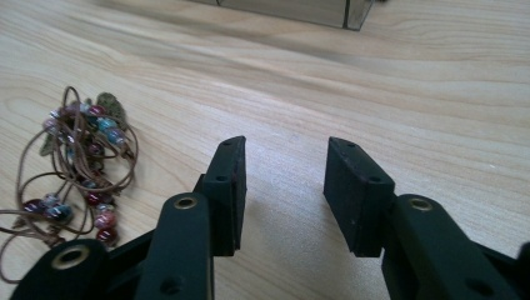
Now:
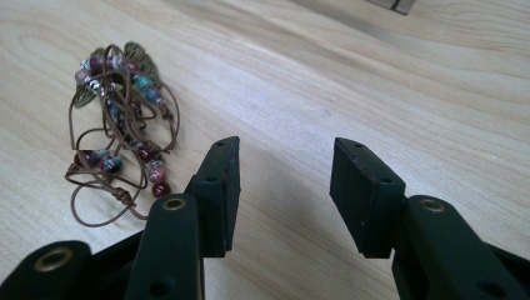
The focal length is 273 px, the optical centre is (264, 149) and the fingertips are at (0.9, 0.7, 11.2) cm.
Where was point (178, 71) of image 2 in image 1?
[145, 114]
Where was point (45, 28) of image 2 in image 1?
[30, 89]
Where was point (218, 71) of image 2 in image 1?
[183, 110]
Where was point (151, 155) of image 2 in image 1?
[101, 199]
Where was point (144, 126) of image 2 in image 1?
[102, 168]
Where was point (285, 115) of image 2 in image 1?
[250, 144]
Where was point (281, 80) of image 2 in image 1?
[246, 111]
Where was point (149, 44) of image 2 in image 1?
[121, 93]
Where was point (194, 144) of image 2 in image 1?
[153, 181]
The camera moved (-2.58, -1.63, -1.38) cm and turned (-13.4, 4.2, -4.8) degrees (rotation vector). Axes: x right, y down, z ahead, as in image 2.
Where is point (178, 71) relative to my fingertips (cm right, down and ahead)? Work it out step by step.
Same point in image 1: (145, 114)
Lens distortion: small
Corrected for the turn = (145, 114) rotated by (13.4, -4.2, 4.8) degrees = (118, 31)
Disparity in x = 118 - 178 = -60 px
Pixels from centre = 118 - 264 = -146 px
Depth = (focal length * move right - pixels from centre * move ahead) / disparity = (273 * (-2.58) - (-146) * (-1.38)) / (-60) = (-704.34 - 201.48) / (-60) = -905.82 / (-60) = 15.1 cm
Right of the camera = (x - centre x) * depth / focal length = (178 - 264) * 15.1 / 273 = -4.8 cm
Down from the camera = (y - centre y) * depth / focal length = (71 - 149) * 15.1 / 273 = -4.3 cm
From the fingertips = (right, down, depth) - fingertips = (-4.8, -4.3, 15.1) - (0.9, 0.7, 11.2) = (-5.7, -5.0, 3.9) cm
Is that point where the fingertips would close? no
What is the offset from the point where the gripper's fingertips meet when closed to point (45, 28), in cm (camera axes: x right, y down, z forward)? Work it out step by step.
Same point in image 1: (30, 89)
Lens distortion: small
Corrected for the turn = (30, 89) rotated by (13.4, -4.2, 4.8) degrees = (-23, -15)
Disparity in x = -23 - 45 = -68 px
Pixels from centre = -23 - 264 = -287 px
Depth = (focal length * move right - pixels from centre * move ahead) / disparity = (273 * (-2.58) - (-287) * (-1.38)) / (-68) = (-704.34 - 396.06) / (-68) = -1100.4 / (-68) = 16.2 cm
Right of the camera ~ -13.1 cm
Down from the camera ~ -7.3 cm
From the fingertips = (right, down, depth) - fingertips = (-13.1, -7.3, 16.2) - (0.9, 0.7, 11.2) = (-14.0, -8.0, 5.0) cm
Is that point where the fingertips would close? no
